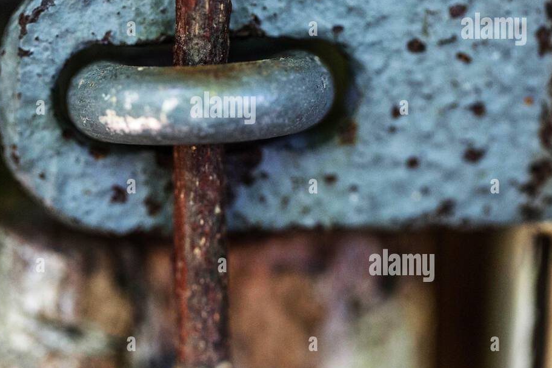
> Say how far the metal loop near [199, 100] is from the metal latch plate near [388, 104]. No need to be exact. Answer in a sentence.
Taking depth into account, the metal loop near [199, 100] and the metal latch plate near [388, 104] are 0.04 m apart.
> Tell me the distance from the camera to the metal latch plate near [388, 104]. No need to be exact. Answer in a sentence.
From the viewpoint of this photo, the metal latch plate near [388, 104] is 0.17 m away.
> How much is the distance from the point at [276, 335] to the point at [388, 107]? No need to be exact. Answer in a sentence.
A string stretched from the point at [276, 335] to the point at [388, 107] would measure 0.05 m.
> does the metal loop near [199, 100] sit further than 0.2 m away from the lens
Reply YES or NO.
NO.
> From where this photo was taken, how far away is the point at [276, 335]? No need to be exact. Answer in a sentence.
Seen from the camera, the point at [276, 335] lies at a depth of 0.20 m.
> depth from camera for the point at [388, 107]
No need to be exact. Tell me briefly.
The point at [388, 107] sits 0.17 m from the camera.
